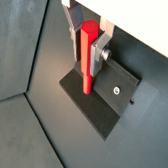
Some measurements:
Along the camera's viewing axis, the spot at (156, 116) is 0.149m out.
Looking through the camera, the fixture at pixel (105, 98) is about 0.186m away.
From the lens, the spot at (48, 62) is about 0.284m away.
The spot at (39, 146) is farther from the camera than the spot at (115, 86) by 0.108m.
